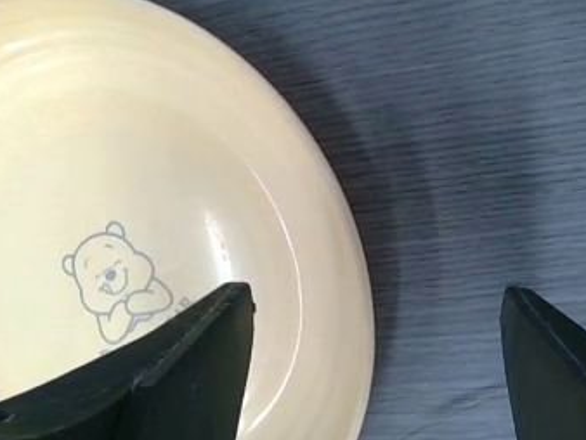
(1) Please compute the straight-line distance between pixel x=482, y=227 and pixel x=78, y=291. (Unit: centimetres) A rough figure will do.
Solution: 14 centimetres.
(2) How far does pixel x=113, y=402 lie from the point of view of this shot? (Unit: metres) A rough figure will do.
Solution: 0.08 metres.
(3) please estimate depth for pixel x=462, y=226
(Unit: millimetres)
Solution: 201 millimetres.
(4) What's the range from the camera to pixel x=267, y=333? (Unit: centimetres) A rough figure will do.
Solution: 22 centimetres.
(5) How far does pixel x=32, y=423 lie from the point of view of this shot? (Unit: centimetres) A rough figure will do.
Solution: 8 centimetres.
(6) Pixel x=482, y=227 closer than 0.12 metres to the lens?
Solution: No.
